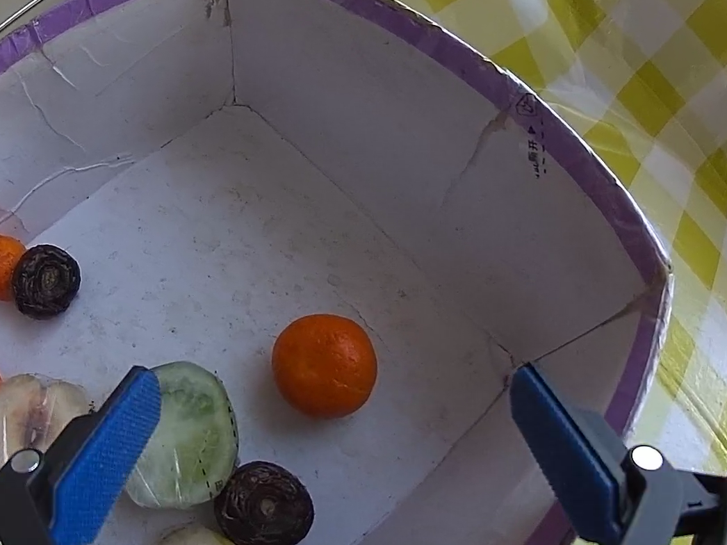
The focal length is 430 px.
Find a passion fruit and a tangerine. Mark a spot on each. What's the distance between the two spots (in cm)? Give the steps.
Passion fruit: at (264, 506), depth ≈ 15.0 cm
Tangerine: at (325, 365), depth ≈ 16.3 cm
Offset in the image plane ≈ 6.4 cm
Depth offset = 16.3 − 15.0 = 1.3 cm
Straight-line distance = √(offset in the image plane² + depth offset²) = √(6.4² + 1.3²) = 6.5 cm
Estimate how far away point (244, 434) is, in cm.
18.3
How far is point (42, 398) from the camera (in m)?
0.156
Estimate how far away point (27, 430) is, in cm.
14.2
